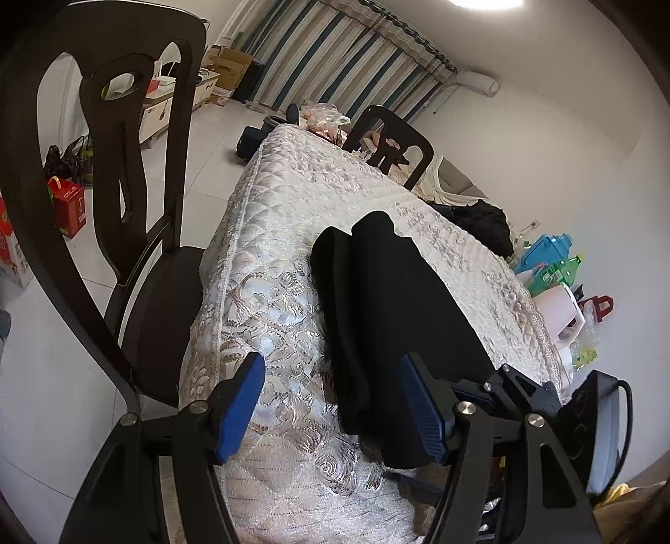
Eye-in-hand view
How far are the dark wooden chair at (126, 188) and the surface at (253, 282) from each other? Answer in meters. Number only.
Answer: 0.288
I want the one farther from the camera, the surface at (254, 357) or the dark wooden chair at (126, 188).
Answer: dark wooden chair at (126, 188)
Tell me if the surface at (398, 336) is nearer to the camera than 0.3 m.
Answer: Yes
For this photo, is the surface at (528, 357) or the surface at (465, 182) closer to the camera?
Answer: surface at (528, 357)
